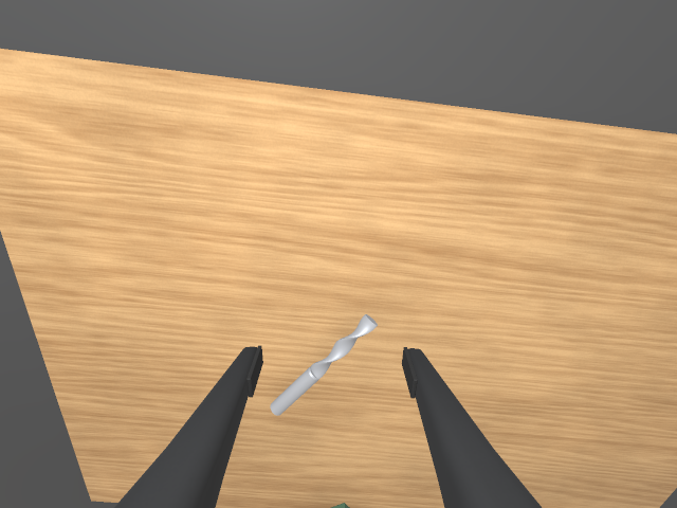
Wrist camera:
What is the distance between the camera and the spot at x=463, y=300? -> 15.8 cm.
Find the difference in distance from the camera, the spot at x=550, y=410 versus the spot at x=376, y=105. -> 6.5 cm.
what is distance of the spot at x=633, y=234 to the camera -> 14.3 cm.
